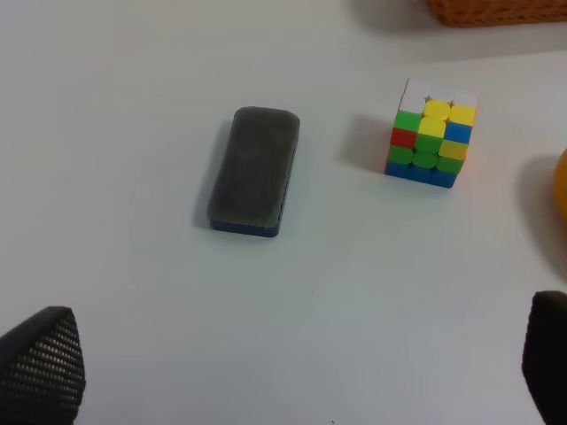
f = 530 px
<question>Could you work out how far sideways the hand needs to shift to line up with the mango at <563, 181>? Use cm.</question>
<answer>15 centimeters to the right, more or less.</answer>
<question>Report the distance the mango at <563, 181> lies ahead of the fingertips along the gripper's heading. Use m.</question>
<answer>The mango at <563, 181> is 0.18 meters ahead.</answer>
